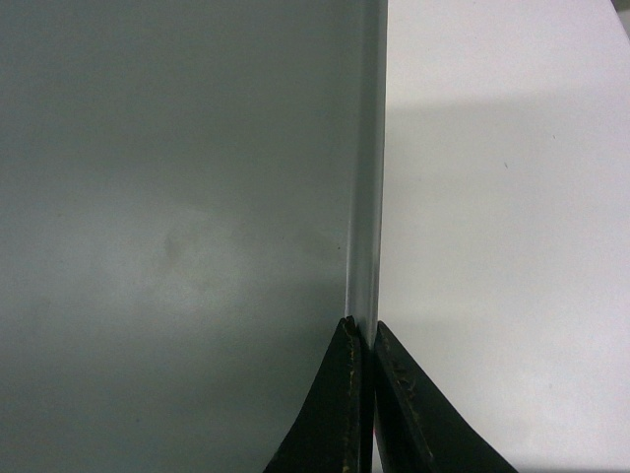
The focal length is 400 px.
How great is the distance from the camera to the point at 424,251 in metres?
0.254

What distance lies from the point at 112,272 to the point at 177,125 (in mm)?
50

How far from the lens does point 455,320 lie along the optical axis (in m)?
0.234

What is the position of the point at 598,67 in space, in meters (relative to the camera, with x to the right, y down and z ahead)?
(0.192, -0.123, 0.273)

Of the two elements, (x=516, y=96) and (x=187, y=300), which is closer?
(x=187, y=300)

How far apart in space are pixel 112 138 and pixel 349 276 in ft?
0.296

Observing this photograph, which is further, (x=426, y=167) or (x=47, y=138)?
(x=426, y=167)

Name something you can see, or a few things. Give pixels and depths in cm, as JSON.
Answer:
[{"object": "tray", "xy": [177, 197], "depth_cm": 12.2}]

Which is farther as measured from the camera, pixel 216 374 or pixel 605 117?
pixel 605 117

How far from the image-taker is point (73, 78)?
5.42 inches

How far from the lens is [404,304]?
24.4 centimetres

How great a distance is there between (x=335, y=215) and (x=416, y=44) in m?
0.267

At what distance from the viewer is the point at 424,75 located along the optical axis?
0.307m

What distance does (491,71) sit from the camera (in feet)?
0.962

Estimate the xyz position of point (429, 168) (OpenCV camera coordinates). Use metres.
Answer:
(0.075, -0.053, 0.276)

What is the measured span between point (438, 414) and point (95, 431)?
9.9 cm

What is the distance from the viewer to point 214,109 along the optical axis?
125 millimetres

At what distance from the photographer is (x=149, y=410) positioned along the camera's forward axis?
11.1 cm
